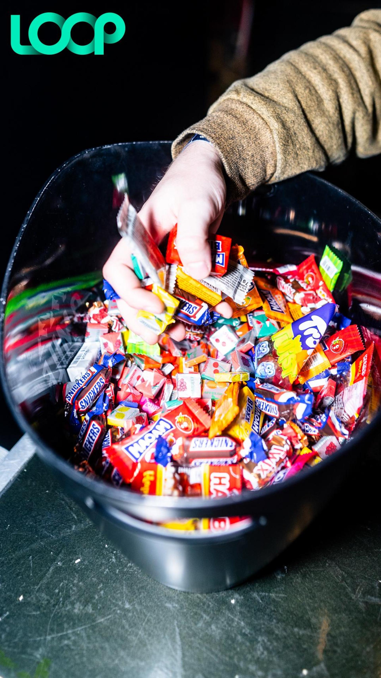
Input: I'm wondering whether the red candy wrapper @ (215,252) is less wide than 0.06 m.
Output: yes
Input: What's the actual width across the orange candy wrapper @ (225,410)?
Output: about 0.016 m
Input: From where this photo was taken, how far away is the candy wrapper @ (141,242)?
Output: about 0.432 m
